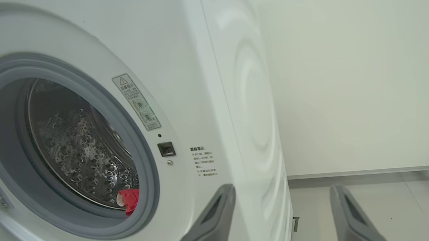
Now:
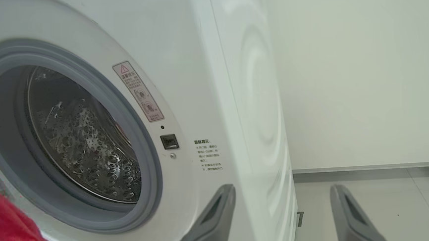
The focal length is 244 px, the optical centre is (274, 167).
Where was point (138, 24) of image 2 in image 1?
[137, 39]
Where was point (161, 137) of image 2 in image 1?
[158, 145]
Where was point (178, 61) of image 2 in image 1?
[174, 73]
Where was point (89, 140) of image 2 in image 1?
[86, 149]
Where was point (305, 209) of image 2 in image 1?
[301, 214]
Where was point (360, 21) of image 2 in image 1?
[350, 31]
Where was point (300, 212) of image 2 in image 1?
[295, 217]
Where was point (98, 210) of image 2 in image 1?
[96, 217]
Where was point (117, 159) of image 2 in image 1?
[114, 167]
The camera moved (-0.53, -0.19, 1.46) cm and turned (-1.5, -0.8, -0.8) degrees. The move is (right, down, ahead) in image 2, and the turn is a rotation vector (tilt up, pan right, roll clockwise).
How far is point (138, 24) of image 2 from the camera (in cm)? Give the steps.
Match in image 1: (137, 39)
Lens distortion: too large to triangulate
Depth by eye ≈ 23.3 cm
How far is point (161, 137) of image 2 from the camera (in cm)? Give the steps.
Match in image 1: (158, 145)
Lens distortion: small
With the camera's turn undone = (158, 145) rotated by (1.5, 0.8, 0.8) degrees = (162, 137)
Parallax in x = 162 - 161 = 1 px, too small to triangulate
Depth by eye ≈ 30.9 cm
